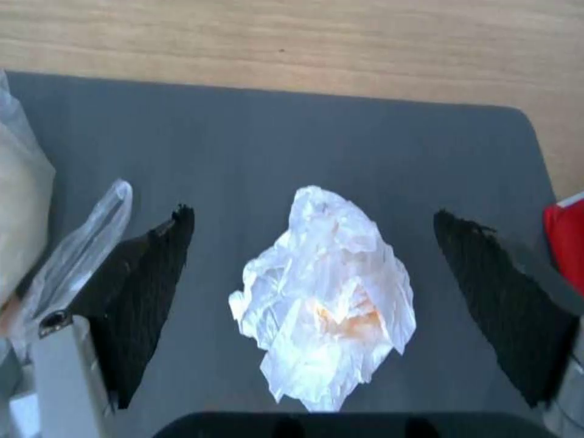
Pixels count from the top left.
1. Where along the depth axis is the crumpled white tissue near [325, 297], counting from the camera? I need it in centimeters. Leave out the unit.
13.3
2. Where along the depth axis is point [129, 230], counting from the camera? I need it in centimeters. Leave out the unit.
15.7
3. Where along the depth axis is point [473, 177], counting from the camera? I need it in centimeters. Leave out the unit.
20.3
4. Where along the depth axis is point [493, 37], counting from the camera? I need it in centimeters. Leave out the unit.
25.0
